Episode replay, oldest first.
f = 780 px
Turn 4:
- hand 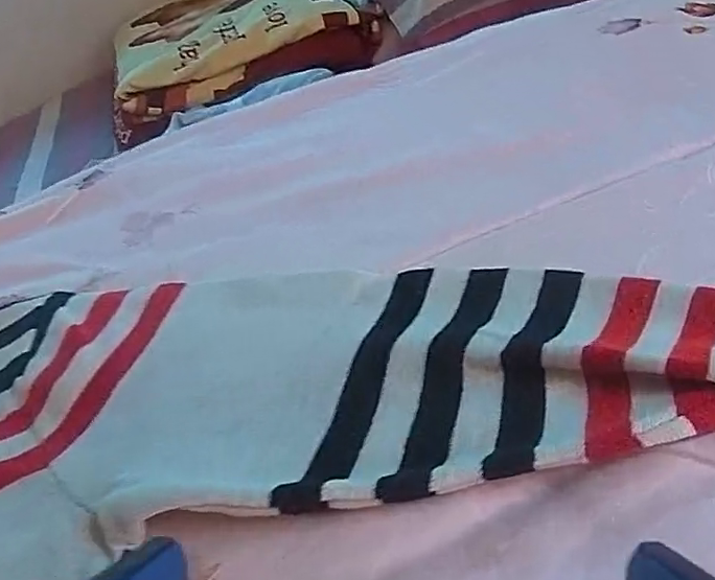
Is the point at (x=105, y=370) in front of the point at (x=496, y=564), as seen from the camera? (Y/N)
N

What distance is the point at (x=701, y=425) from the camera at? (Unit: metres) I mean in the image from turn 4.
0.265 m

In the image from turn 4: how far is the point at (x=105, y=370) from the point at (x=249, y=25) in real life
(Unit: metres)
1.164 m

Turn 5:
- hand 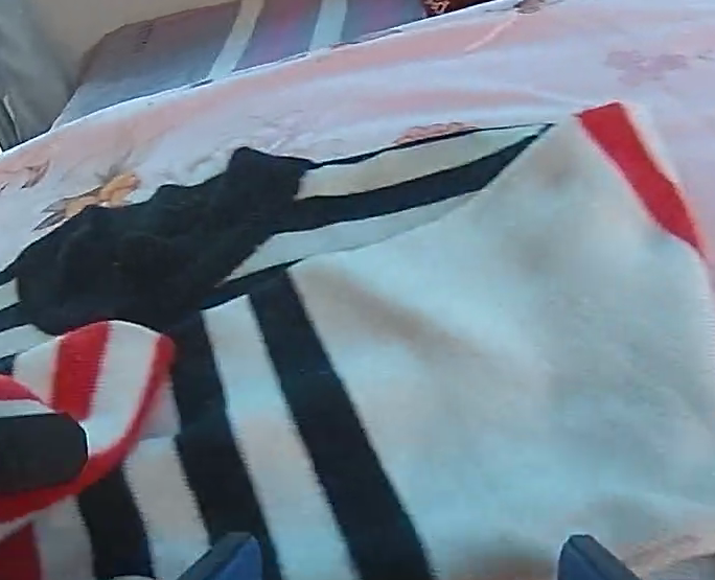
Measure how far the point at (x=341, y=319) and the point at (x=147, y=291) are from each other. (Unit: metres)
0.105 m

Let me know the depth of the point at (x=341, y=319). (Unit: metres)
0.270 m

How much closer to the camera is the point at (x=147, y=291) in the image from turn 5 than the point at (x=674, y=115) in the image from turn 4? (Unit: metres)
0.131 m

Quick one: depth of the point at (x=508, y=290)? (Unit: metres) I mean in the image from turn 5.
0.250 m

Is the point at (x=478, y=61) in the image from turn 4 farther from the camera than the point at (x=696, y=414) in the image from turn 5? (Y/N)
Y

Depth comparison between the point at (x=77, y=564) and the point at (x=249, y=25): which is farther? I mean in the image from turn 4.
The point at (x=249, y=25)

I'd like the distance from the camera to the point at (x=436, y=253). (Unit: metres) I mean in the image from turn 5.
0.281 m

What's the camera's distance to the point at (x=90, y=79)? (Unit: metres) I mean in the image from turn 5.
1.654 m

